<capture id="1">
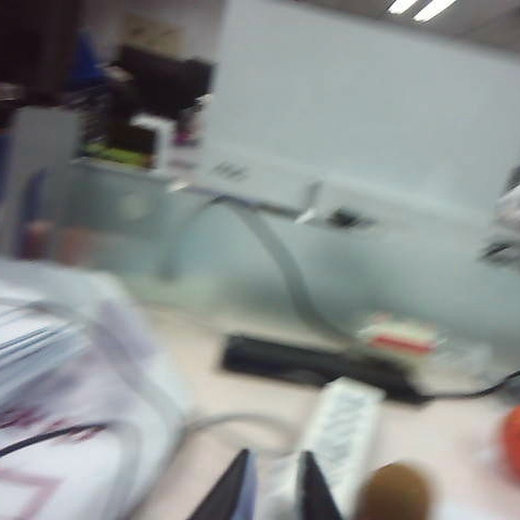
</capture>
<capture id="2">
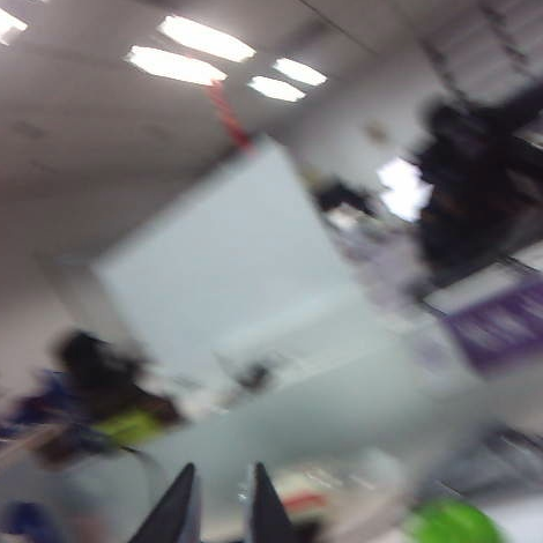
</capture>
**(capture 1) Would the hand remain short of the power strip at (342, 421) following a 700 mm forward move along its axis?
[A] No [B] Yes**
[A] No

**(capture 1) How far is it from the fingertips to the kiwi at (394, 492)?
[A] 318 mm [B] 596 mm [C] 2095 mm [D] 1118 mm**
[A] 318 mm

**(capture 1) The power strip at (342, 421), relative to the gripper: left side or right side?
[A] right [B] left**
[A] right

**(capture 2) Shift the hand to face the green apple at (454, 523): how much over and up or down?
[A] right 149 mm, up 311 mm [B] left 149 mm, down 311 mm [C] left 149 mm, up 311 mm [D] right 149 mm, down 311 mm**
[D] right 149 mm, down 311 mm

